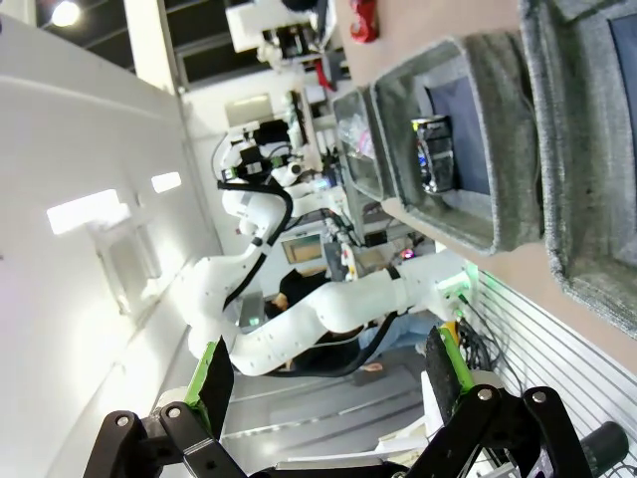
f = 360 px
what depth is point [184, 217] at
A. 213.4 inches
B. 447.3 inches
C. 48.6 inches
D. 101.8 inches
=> A.
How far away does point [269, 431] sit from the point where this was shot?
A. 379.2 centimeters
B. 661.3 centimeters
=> A.
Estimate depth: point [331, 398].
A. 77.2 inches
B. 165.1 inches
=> B.
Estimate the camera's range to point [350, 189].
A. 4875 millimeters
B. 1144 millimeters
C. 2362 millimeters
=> C.
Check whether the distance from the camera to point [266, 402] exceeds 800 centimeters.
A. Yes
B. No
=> B.
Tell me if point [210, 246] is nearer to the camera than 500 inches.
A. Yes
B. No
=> A.
